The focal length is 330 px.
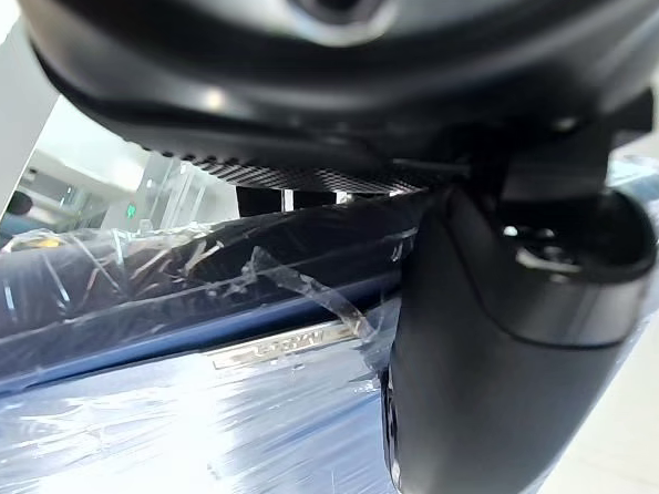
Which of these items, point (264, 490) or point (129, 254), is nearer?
point (129, 254)

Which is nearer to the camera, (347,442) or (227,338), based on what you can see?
(227,338)

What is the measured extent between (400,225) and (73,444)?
9.5 centimetres

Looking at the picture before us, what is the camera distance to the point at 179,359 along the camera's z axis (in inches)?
2.79

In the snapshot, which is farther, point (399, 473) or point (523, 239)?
point (399, 473)

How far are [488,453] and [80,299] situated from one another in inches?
3.32

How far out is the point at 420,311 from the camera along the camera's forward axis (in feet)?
0.205

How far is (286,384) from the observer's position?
0.276 feet

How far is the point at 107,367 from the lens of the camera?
0.068 m

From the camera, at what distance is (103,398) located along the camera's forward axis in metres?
0.072

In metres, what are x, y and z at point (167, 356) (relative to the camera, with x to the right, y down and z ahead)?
(-0.034, 0.023, 0.071)

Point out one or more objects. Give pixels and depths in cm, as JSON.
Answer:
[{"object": "blue cover", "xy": [176, 445], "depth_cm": 9.1}]

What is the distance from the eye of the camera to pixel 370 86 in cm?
4.7

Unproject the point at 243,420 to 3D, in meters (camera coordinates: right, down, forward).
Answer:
(-0.024, 0.048, 0.090)

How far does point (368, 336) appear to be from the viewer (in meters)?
0.081

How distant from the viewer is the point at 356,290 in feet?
0.244

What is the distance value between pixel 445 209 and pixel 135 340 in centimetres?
6.5
